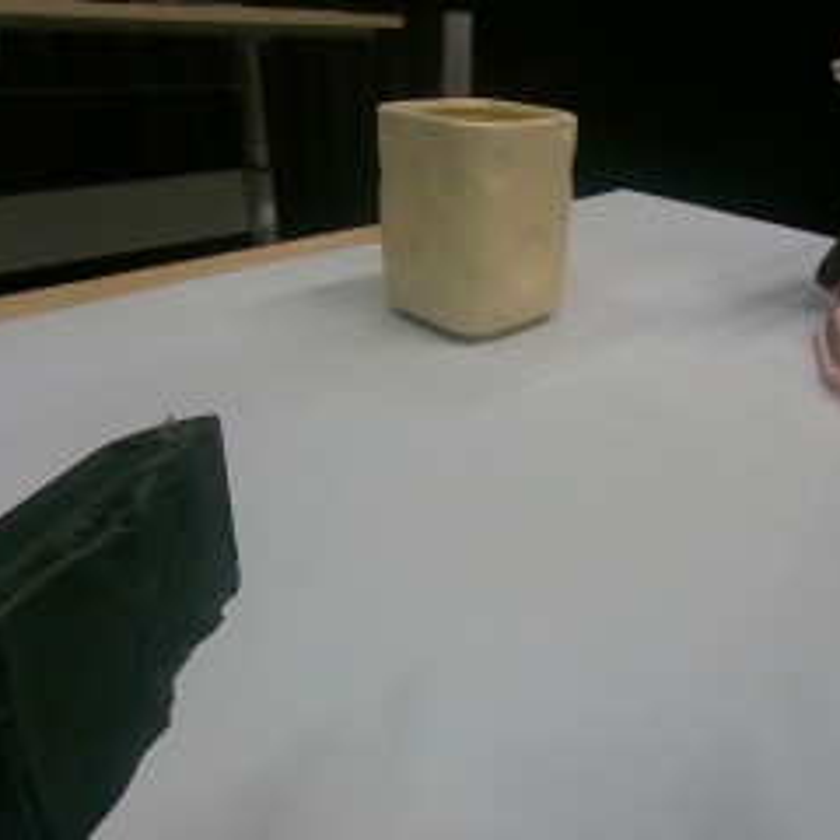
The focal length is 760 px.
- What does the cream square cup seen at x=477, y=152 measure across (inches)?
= 3.8
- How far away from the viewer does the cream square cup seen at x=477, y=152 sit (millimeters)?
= 351
